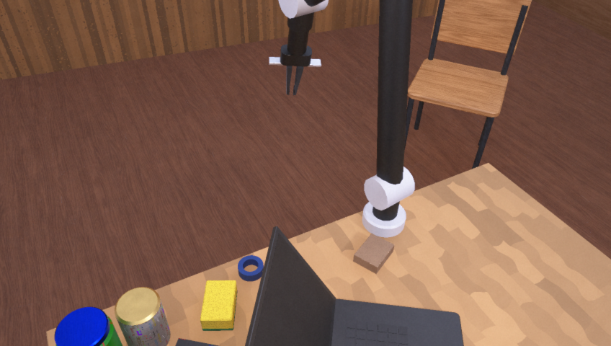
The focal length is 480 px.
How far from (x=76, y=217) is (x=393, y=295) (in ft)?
6.042

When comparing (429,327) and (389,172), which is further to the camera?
(389,172)

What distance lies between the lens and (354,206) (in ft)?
7.763

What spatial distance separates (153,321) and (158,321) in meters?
0.014

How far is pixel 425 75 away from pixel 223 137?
1180 mm

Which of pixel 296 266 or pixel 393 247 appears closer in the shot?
pixel 296 266

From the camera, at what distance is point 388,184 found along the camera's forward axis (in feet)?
3.216

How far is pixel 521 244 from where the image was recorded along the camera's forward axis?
1.050 m

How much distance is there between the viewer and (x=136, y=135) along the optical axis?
278.4 centimetres

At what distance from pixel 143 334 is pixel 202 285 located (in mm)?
183

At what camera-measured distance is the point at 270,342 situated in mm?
689

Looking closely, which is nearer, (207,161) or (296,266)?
(296,266)

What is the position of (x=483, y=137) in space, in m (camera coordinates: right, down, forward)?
(0.854, -0.172, 2.295)

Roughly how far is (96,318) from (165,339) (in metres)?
0.150

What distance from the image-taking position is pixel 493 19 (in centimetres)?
232.9

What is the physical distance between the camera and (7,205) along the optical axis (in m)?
2.332

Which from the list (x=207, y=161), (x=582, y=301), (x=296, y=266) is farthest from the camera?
(x=207, y=161)

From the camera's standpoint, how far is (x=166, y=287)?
0.950 meters

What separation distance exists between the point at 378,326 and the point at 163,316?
1.259 ft

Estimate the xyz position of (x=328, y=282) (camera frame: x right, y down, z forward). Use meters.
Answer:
(0.047, 0.222, 0.964)

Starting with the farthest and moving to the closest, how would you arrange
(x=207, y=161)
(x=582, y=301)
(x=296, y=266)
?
(x=207, y=161), (x=582, y=301), (x=296, y=266)

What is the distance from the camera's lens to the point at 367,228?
1.068m

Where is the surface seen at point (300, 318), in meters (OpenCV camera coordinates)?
(-0.008, 0.238, 0.784)
